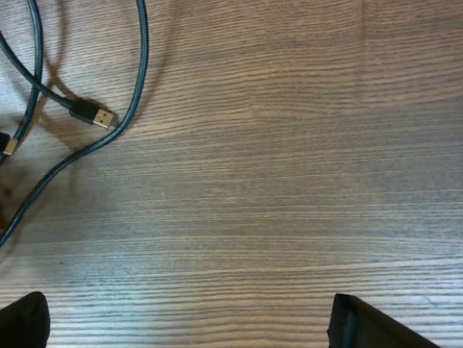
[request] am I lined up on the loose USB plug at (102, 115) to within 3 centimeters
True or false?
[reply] false
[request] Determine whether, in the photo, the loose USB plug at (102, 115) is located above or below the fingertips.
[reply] above
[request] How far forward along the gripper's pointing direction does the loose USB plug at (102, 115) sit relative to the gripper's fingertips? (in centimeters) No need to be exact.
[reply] 19 centimeters
